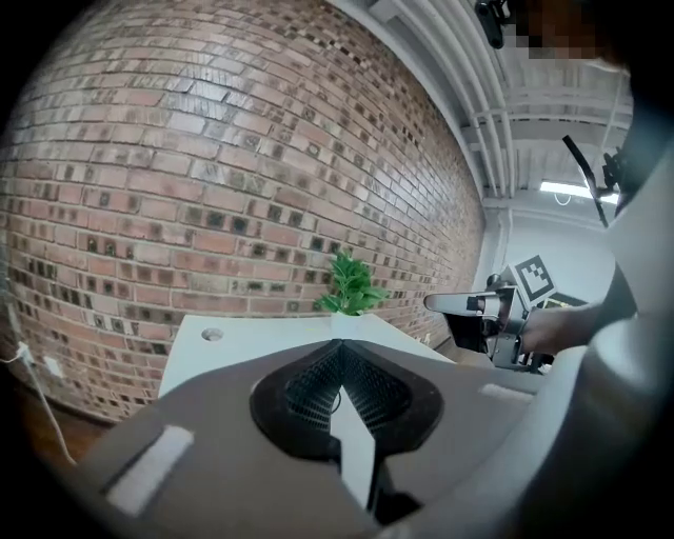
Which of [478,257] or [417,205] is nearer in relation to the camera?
[417,205]

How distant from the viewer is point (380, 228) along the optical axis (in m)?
0.723

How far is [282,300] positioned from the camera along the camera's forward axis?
534 mm

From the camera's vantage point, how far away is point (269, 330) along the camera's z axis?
452 mm

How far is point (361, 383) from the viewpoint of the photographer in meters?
0.083

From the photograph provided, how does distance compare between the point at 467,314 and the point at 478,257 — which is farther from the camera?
the point at 478,257

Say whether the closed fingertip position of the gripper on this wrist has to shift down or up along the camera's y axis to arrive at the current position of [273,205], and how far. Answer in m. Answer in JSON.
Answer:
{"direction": "up", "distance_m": 0.238}

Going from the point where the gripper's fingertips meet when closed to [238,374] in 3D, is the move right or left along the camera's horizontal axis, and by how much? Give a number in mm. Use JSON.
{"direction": "left", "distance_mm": 56}

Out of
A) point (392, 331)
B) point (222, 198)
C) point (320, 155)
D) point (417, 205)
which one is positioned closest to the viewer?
point (222, 198)

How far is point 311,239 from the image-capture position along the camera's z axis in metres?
0.542

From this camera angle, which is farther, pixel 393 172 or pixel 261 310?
pixel 393 172

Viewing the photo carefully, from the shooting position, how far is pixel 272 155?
398mm

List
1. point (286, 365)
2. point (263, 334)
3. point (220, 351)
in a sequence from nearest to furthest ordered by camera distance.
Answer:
point (286, 365) → point (220, 351) → point (263, 334)

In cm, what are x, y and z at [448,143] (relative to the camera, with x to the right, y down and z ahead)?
(91.3, -103.3, 97.6)

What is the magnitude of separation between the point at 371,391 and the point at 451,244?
5.428 feet

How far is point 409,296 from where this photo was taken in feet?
3.394

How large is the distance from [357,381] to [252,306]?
1.612 ft

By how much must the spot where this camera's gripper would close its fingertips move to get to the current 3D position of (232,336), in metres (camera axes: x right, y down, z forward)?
(-0.297, 0.136, 0.255)

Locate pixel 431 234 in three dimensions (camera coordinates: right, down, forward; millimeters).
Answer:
(655, -232, 1028)

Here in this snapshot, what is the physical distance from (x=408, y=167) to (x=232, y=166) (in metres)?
0.819

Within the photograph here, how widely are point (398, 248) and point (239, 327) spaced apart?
31.64 inches

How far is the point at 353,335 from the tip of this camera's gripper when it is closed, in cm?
47.8

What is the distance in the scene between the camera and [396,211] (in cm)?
76.0

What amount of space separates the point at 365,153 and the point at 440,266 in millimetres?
1149

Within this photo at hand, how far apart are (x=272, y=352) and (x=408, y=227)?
0.863m

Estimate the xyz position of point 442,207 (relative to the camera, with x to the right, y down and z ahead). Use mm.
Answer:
(809, -460, 1072)

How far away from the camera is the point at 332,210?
1.834 feet
